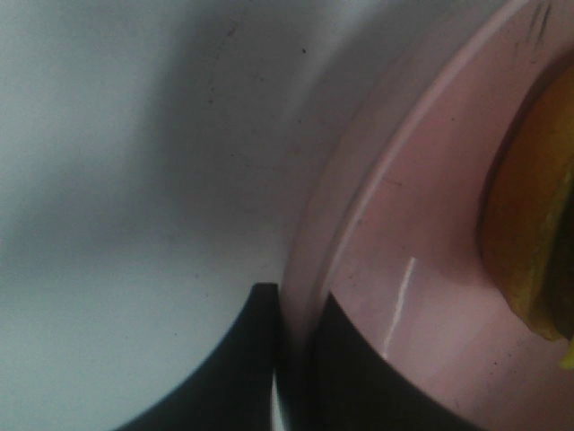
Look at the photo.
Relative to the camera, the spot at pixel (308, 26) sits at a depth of 5.2 inches.
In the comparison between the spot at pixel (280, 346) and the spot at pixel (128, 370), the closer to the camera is the spot at pixel (280, 346).
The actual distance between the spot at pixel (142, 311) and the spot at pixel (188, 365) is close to 1.1 inches.
